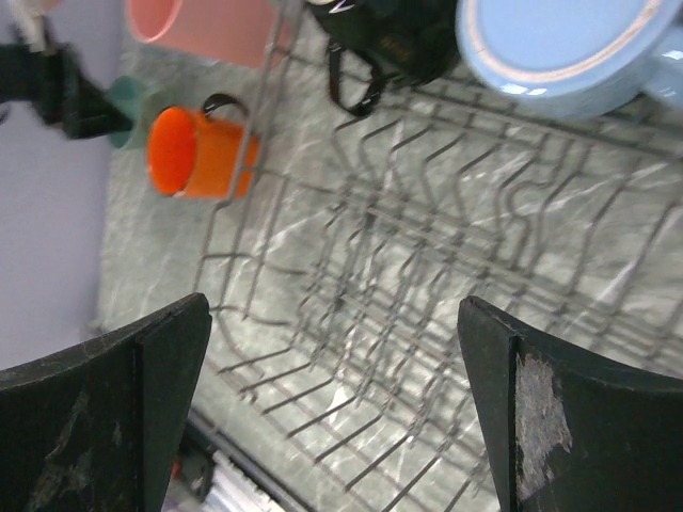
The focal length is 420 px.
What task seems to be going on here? The gripper seems to be moving cups onto or off a wire dish rack.
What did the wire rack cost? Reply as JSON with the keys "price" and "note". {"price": null, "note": "The photo can't show what the rack cost."}
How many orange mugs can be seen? There is one orange mug.
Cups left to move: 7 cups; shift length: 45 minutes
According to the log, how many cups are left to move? There are 7 cups left to move.
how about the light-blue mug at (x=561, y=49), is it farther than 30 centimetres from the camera No
